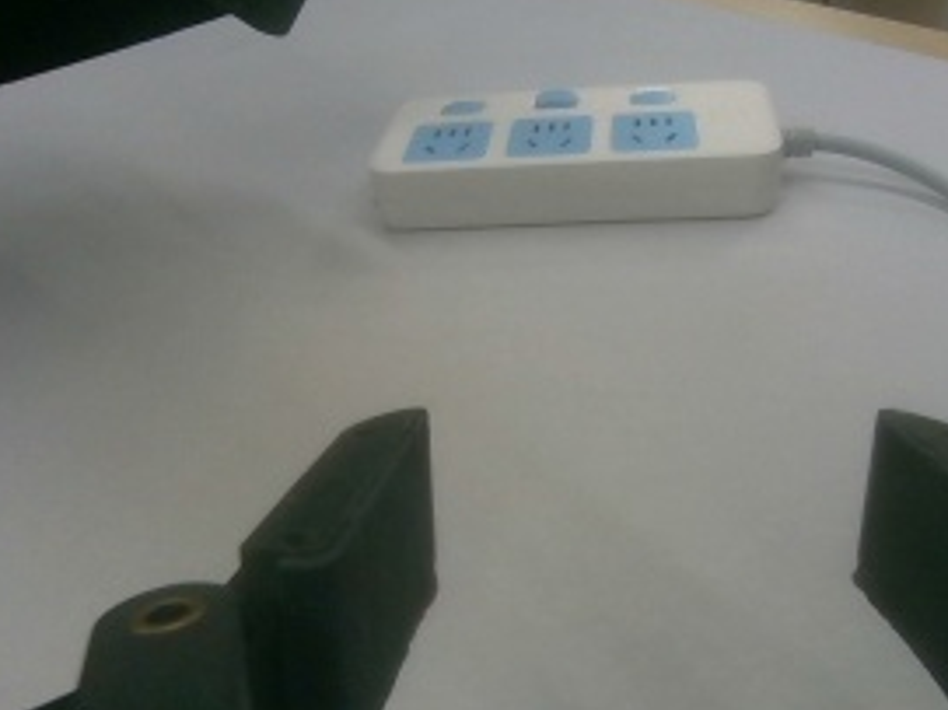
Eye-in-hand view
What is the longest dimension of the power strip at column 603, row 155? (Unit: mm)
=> 160
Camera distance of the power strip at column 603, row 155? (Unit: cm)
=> 29.0
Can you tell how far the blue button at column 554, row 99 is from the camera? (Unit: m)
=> 0.322
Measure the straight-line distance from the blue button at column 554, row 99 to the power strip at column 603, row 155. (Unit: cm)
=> 5.2
